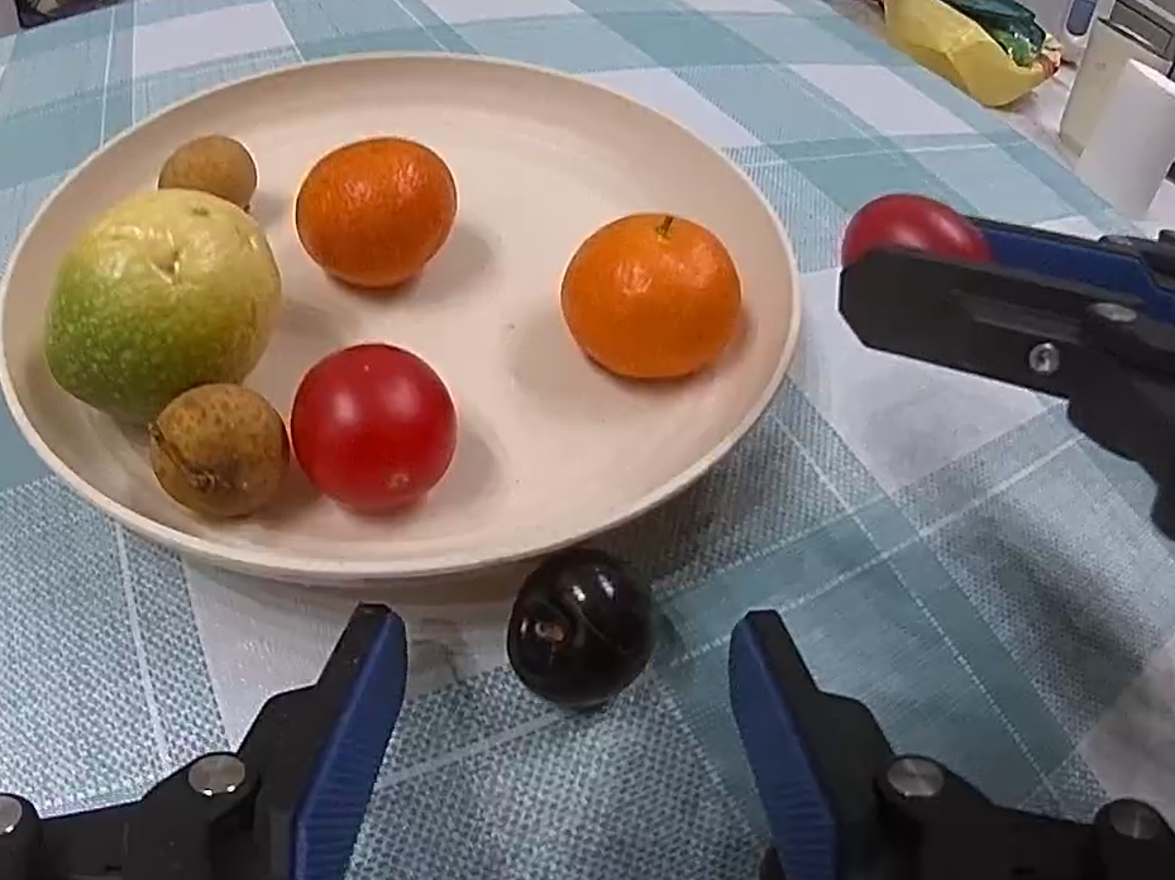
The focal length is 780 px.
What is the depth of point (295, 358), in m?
0.17
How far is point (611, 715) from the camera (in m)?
0.13
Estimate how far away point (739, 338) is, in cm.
18.1
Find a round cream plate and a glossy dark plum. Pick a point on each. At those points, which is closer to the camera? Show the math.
Round cream plate: at (713, 186), depth ≈ 21.1 cm
Glossy dark plum: at (579, 627), depth ≈ 11.9 cm
Comparison: 11.9 < 21.1
Closer: glossy dark plum
